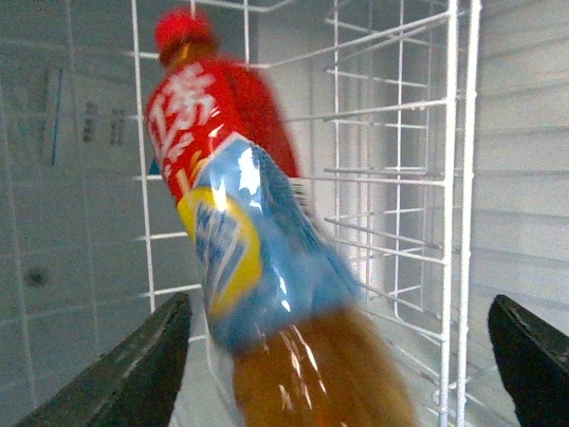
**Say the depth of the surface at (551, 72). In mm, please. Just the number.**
358

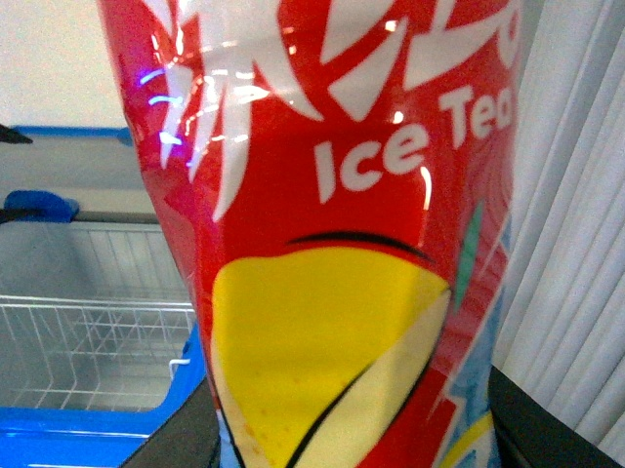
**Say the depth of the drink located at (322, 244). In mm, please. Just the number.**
54

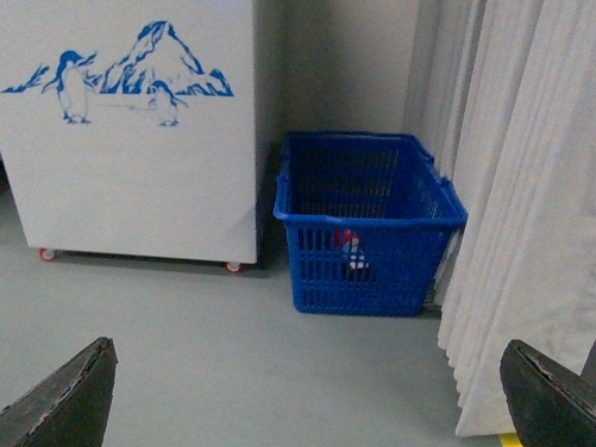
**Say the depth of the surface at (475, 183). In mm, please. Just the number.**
781

